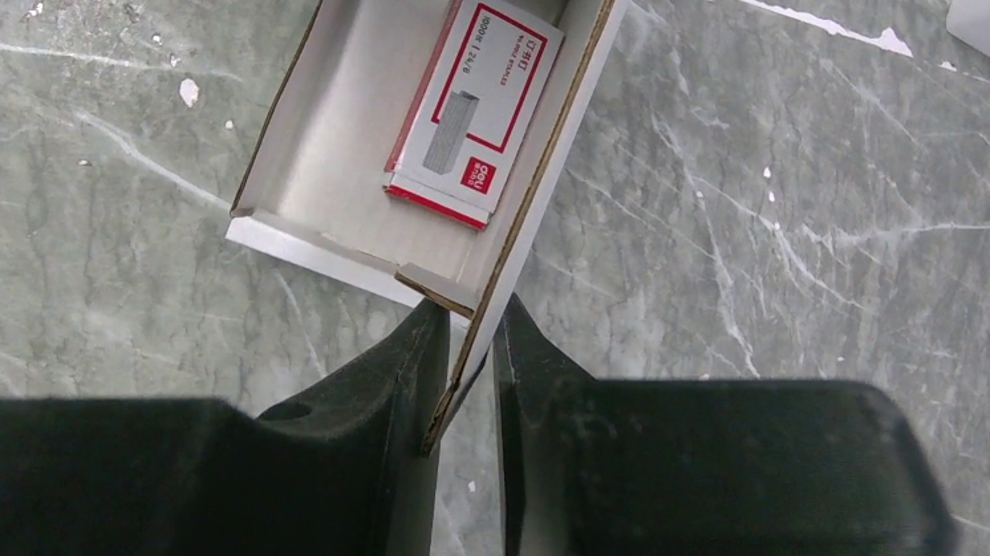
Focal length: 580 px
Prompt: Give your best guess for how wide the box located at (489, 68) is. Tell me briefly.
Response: 0.038 m or so.

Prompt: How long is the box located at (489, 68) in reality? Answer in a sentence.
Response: That's around 0.074 m.

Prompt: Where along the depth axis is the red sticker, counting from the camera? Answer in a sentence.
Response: I'd estimate 0.196 m.

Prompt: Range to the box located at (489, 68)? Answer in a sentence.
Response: It's about 0.194 m away.

